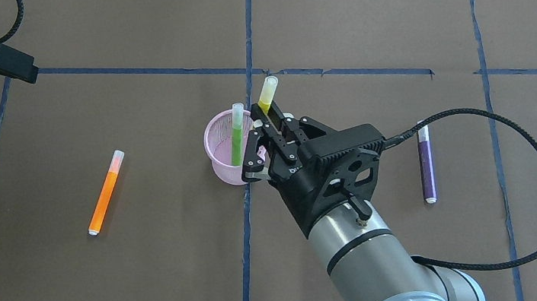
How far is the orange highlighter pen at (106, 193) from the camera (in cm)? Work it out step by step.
Edge pixels: (92, 236), (120, 150)
Physical span: about 13.7 cm
Span in pixels = sqrt((120 - 92)^2 + (236 - 150)^2) = 90 px
Focal length: about 530 px
Distance from the camera = focal length * physical span / span in pixels = 530 * 13.7 / 90 = 80.7 cm
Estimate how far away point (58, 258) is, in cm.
78.9
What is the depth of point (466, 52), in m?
0.916
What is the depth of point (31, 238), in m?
0.794
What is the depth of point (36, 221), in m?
0.803
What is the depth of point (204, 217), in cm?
81.3
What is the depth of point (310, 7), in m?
0.941
